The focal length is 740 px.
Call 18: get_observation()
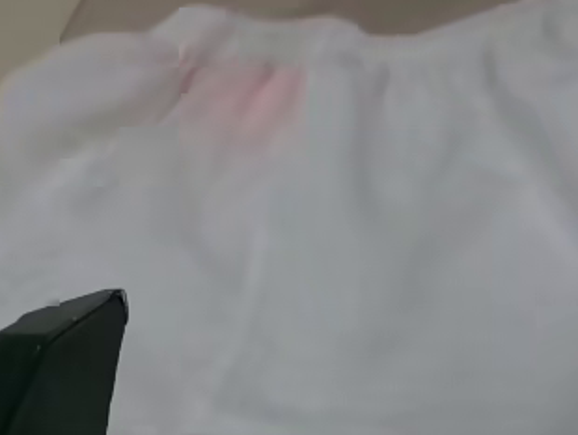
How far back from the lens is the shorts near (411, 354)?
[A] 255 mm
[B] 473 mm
[A]

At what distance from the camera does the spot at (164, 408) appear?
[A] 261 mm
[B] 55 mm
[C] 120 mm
[A]

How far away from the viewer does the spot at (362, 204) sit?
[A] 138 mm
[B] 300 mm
[B]

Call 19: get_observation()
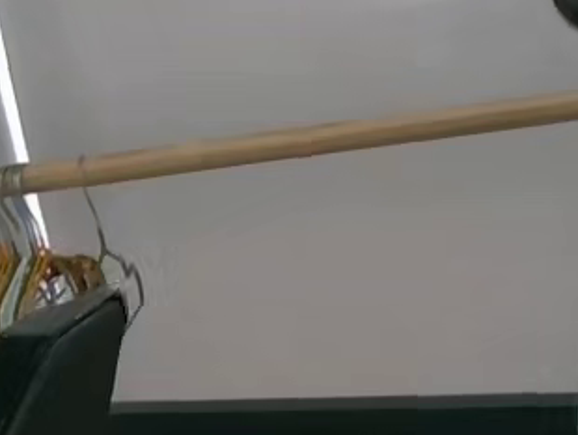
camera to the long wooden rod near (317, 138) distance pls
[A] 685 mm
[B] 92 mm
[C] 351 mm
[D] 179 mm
[A]

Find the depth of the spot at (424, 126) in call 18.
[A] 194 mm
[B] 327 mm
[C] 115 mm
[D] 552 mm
[B]

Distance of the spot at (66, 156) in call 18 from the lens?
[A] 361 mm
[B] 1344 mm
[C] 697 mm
[A]

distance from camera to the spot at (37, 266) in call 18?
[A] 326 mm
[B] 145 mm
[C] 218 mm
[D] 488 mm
[A]

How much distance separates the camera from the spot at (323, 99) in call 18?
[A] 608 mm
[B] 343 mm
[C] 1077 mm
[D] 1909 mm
[B]

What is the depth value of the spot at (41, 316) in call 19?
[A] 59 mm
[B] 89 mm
[B]

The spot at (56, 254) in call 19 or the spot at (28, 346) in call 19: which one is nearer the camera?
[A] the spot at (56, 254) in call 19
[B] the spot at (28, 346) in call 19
[B]

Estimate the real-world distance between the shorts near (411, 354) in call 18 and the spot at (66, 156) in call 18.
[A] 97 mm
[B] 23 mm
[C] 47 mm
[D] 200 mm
[D]

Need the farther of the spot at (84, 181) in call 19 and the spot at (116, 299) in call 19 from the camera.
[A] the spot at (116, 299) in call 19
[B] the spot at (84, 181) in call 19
[B]

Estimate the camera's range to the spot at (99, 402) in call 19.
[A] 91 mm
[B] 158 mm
[A]

